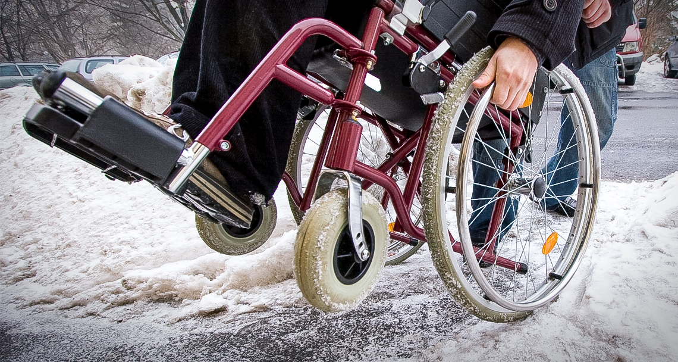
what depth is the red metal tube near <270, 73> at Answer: 74.4cm
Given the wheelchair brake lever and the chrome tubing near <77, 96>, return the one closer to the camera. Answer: The chrome tubing
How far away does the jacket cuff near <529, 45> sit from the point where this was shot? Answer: 83.7cm
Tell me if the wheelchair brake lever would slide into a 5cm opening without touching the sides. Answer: Yes
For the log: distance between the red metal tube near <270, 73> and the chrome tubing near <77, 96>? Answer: 30.2cm
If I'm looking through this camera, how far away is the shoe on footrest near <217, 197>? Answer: 83.3cm
